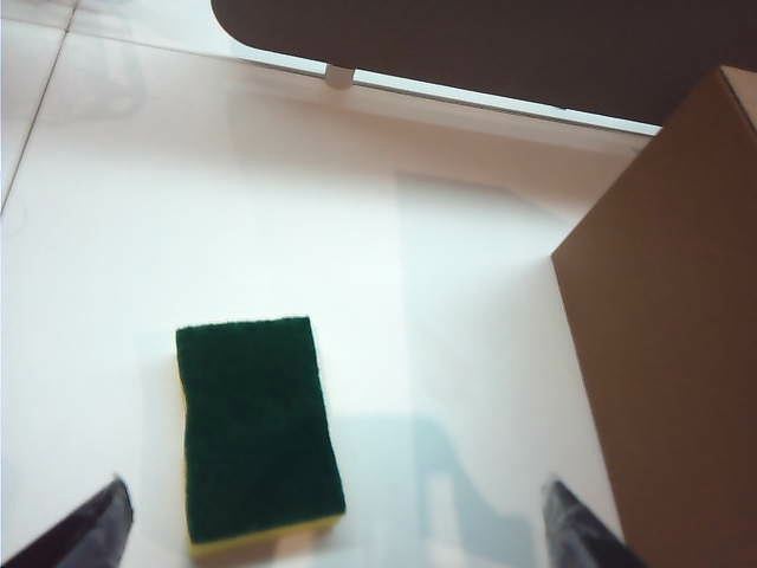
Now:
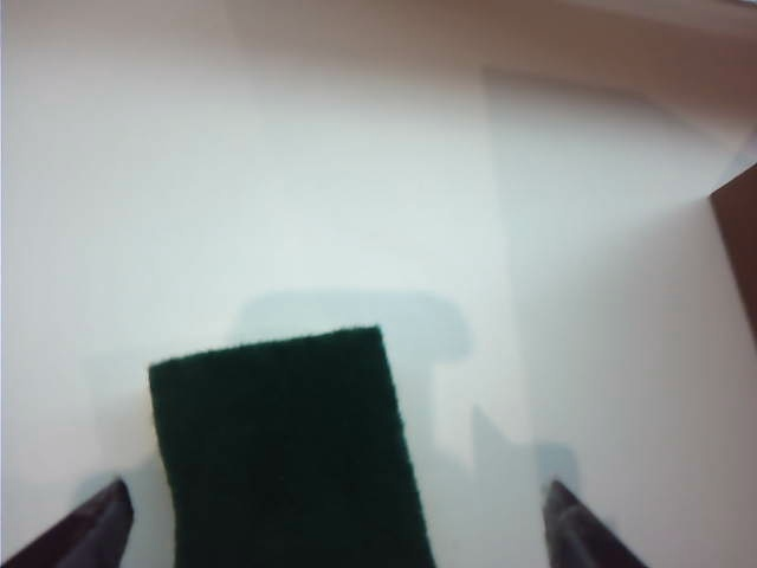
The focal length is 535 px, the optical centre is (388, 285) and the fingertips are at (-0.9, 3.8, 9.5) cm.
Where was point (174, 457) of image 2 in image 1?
[187, 380]
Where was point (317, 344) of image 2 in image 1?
[272, 324]
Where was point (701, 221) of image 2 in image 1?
[544, 273]
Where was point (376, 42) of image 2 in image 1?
[325, 153]
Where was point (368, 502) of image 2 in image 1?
[295, 410]
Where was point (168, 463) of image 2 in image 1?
[184, 382]
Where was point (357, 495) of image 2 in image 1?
[289, 406]
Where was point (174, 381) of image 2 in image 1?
[189, 339]
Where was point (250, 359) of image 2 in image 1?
[232, 330]
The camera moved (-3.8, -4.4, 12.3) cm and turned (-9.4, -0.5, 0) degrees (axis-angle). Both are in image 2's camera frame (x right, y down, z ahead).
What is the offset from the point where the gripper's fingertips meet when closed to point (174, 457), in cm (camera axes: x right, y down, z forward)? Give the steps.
In image 1: (187, 380)
Lens distortion: small
Corrected for the turn = (187, 380) rotated by (9.4, 0.5, 0) degrees = (195, 291)
Parallax in y = 291 - 457 = -166 px
Pixels from centre = 291 - 285 = 6 px
Depth = (focal length * move down - pixels from centre * move ahead) / parallax = (535 * (-4.4) - 6 * 12.3) / (-166) = (-2354 - 73.8) / (-166) = -2427.8 / (-166) = 14.6 cm
Right of the camera = (x - centre x) * depth / focal length = (174 - 388) * 14.6 / 535 = -5.8 cm
Down from the camera = (y - centre y) * depth / focal length = (457 - 285) * 14.6 / 535 = 4.7 cm
Offset = (right, down, depth) - fingertips = (-5.8, 4.7, 14.6) - (-0.9, 3.8, 9.5) = (-4.9, 0.9, 5.1) cm
Between the fingers? no
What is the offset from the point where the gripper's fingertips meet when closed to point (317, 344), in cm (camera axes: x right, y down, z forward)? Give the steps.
In image 1: (272, 324)
Lens distortion: small
Corrected for the turn = (272, 324) rotated by (9.4, 0.5, 0) degrees = (277, 236)
Parallax in y = 236 - 344 = -108 px
Pixels from centre = 236 - 285 = -49 px
Depth = (focal length * move down - pixels from centre * move ahead) / parallax = (535 * (-4.4) - (-49) * 12.3) / (-108) = (-2354 - (-602.7)) / (-108) = -1751.3 / (-108) = 16.2 cm
Right of the camera = (x - centre x) * depth / focal length = (317 - 388) * 16.2 / 535 = -2.1 cm
Down from the camera = (y - centre y) * depth / focal length = (344 - 285) * 16.2 / 535 = 1.8 cm
Offset = (right, down, depth) - fingertips = (-2.1, 1.8, 16.2) - (-0.9, 3.8, 9.5) = (-1.2, -2.0, 6.7) cm
Between the fingers? no
